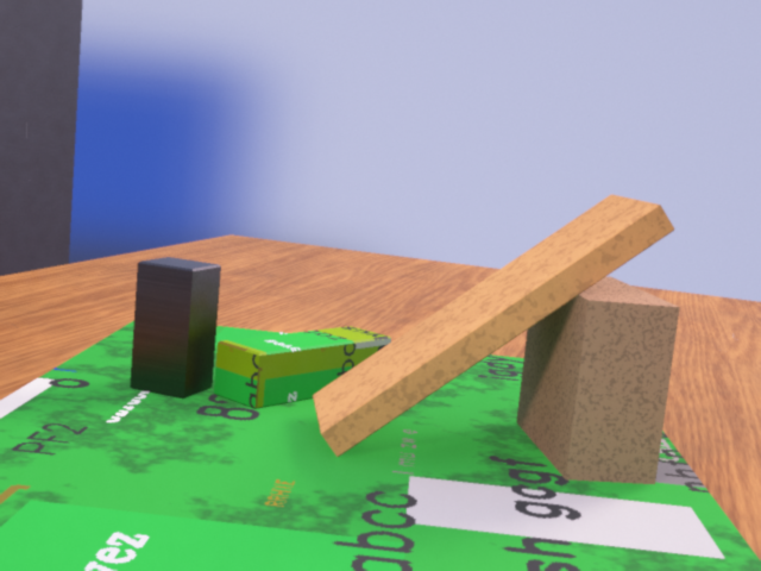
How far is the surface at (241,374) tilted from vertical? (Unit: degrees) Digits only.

0

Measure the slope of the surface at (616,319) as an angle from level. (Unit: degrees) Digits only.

90

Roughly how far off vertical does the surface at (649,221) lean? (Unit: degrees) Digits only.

0

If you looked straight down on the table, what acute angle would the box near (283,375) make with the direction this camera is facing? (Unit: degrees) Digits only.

40

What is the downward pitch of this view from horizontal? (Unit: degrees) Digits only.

8

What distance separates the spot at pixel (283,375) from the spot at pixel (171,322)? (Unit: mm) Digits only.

47

